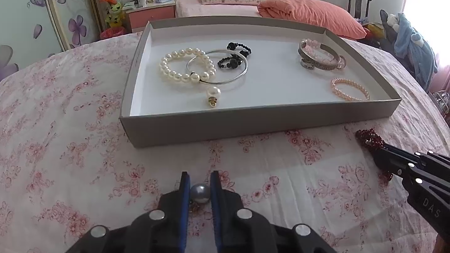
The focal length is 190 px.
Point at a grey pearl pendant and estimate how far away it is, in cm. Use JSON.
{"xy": [200, 192], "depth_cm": 11.7}
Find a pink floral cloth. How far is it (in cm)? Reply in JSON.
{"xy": [47, 165], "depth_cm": 13.5}
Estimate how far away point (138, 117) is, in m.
0.120
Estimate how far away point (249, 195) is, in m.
0.122
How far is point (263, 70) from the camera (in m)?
0.212
